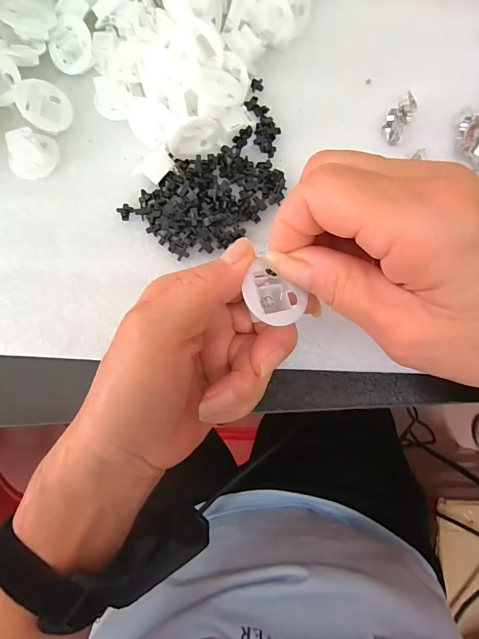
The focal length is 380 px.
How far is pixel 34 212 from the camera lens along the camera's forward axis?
24.5 cm

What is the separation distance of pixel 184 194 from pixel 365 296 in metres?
0.147

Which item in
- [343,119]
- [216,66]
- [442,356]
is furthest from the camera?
[343,119]

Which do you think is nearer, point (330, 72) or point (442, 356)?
point (442, 356)

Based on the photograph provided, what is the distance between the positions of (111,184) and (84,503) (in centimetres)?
19.0

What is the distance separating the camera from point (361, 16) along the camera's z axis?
27.6 centimetres

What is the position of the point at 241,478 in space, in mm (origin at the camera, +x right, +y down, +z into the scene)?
(2, 152, 360)

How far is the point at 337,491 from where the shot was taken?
36.9 cm

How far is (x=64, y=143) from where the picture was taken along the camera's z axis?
25.5 cm

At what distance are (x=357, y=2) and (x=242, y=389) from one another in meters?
0.299

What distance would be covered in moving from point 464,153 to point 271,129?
12.7cm

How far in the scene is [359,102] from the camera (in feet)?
0.855

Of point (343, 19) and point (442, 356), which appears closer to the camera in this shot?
point (442, 356)

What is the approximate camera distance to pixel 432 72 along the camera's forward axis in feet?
0.859

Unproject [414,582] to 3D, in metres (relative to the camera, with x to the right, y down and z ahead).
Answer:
(0.135, 0.202, 0.289)

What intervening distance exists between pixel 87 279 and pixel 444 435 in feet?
3.350

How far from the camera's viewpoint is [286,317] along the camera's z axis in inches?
6.73

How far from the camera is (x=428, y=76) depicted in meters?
0.262

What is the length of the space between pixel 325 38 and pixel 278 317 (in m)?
0.231

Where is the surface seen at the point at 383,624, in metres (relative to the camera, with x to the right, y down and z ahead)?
(0.098, 0.208, 0.256)

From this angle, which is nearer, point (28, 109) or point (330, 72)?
point (28, 109)

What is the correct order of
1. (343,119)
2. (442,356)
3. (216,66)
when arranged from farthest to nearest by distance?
(343,119), (216,66), (442,356)

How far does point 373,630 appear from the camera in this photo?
0.252m
